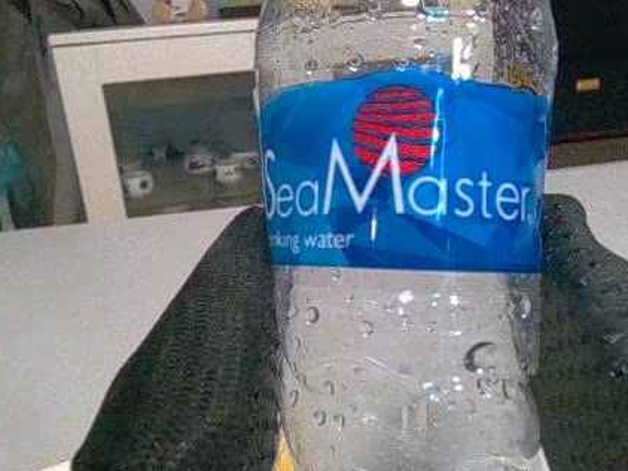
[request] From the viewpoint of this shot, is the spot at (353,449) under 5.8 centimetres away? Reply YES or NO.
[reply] NO
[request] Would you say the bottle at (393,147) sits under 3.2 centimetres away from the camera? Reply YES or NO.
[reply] NO
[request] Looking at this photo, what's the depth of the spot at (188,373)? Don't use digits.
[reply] six centimetres
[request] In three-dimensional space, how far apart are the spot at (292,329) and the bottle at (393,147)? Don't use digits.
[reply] three centimetres
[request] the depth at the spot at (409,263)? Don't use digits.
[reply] eight centimetres
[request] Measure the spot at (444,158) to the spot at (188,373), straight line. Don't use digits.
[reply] four centimetres
